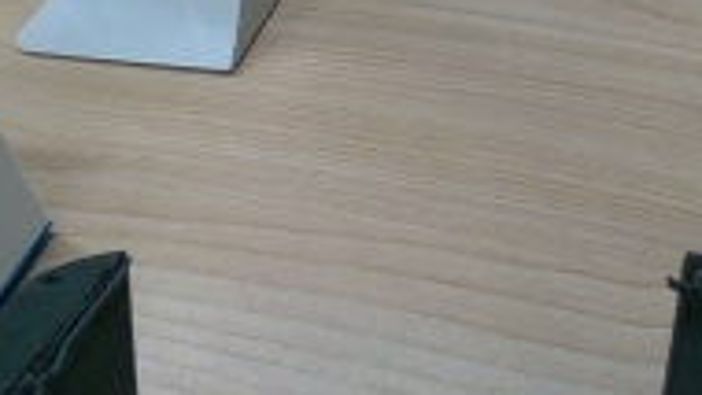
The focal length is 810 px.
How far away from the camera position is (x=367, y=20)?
0.802 feet

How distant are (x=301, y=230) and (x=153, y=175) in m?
0.048

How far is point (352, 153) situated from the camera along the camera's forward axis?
20.9 cm

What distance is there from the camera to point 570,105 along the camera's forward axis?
208 mm

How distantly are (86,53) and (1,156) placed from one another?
82 mm

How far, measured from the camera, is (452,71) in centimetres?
22.3

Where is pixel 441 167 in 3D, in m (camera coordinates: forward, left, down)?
(0.201, -0.022, -0.007)

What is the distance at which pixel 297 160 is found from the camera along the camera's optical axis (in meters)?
0.210

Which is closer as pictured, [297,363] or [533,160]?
[297,363]

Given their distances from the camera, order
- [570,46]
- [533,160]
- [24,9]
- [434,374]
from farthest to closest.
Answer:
[24,9], [570,46], [533,160], [434,374]

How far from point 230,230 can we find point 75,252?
41 millimetres

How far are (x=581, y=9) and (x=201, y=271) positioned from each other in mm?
130

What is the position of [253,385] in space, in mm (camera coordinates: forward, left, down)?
(168, 21, 40)

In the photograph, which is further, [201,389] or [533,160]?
[533,160]

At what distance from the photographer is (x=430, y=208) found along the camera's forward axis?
0.192 meters

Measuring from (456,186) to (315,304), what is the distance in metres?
0.046

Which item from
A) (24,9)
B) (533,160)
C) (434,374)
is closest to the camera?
(434,374)

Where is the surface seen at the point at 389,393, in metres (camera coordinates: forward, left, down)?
(0.162, -0.008, 0.040)

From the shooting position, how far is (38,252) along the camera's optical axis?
8.01 inches

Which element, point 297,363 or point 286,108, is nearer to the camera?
point 297,363

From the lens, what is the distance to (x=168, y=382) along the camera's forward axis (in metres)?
0.172

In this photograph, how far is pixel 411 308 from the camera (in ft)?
0.573

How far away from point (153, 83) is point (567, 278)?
0.446 feet
